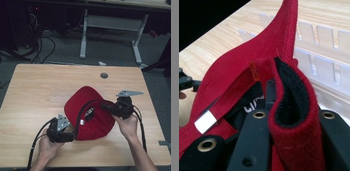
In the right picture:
(1) Estimate the real-world distance between pixel 319,8 and pixel 180,55.
Solution: 42.8 cm
(2) Work out how far pixel 184,112 is from the camera's viewpoint.
Solution: 32.9 cm
(3) What is the distance between pixel 184,112 and pixel 331,19, measured point to point?
Solution: 39.8 cm
(4) Tell me the distance from the camera to pixel 324,151.
Solution: 6.8 cm
